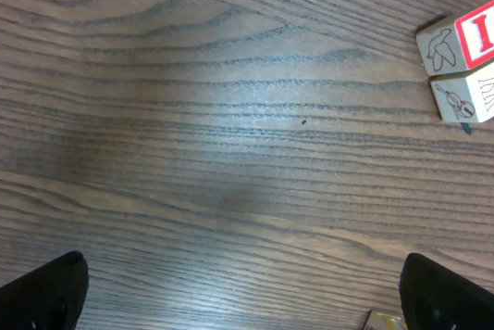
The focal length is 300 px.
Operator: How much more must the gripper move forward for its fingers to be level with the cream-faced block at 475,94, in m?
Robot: Around 0.107 m.
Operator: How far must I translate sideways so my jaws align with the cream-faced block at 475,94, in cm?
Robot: Right: 14.1 cm.
